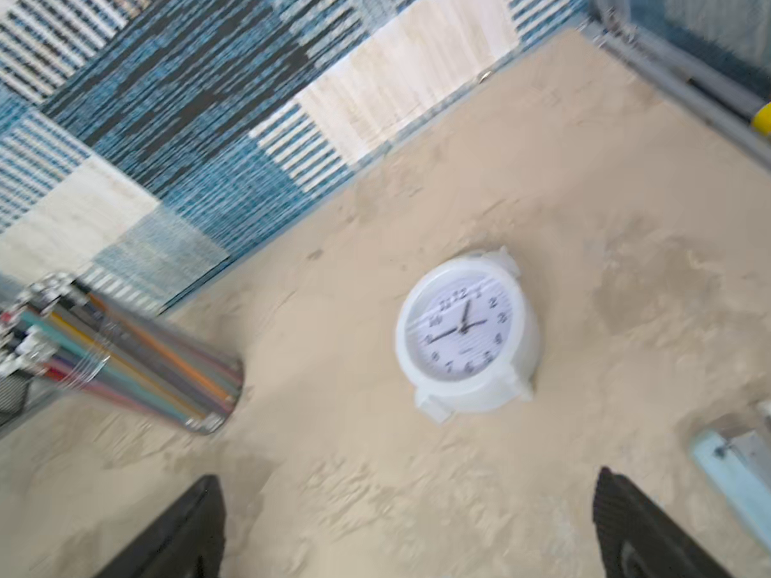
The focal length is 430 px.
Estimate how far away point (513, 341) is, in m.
0.29
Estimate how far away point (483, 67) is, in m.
0.53
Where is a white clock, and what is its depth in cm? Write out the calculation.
Location: (468, 324)
Endpoints: (445, 262), (487, 410)
Apparent span = √((487 − 445)² + (410 − 262)²) = 154 px
Actual span ≈ 11.2 cm
Distance from the camera = focal length × actual span ÷ apparent span = 430 × 11.2 ÷ 154 = 31.3 cm
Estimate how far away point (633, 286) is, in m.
0.31
